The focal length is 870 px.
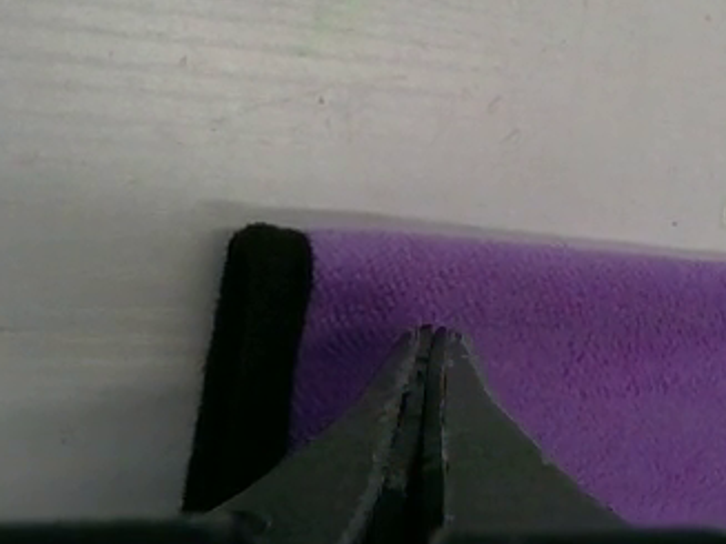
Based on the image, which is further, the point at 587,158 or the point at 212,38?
the point at 587,158

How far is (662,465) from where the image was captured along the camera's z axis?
200 millimetres

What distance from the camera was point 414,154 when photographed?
0.564 ft

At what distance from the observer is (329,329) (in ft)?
0.542

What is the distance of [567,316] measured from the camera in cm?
18.5

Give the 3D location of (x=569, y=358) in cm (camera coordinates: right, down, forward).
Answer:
(4.5, 1.9, 18.7)

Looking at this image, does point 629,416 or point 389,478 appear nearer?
point 389,478

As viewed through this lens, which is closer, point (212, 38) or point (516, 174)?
point (212, 38)

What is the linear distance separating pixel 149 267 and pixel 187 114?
1.07 inches

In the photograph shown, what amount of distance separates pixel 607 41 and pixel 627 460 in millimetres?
96

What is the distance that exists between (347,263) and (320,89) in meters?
0.033

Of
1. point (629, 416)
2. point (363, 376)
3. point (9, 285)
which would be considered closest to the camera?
point (9, 285)

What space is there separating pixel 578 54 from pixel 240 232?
3.31 inches

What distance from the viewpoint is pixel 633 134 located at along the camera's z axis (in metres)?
0.193

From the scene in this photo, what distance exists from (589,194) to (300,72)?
0.233 ft

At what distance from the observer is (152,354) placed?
15.7cm

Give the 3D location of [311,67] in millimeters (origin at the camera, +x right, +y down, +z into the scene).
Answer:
(-9, -38, 162)

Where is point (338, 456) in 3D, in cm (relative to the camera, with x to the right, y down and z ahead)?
(-0.2, 1.9, 9.4)

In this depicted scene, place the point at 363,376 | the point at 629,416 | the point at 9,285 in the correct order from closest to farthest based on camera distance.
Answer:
the point at 9,285, the point at 363,376, the point at 629,416

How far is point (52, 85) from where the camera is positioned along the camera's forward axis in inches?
5.76

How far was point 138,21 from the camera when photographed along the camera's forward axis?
0.492ft

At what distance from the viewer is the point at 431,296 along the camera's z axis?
0.564ft
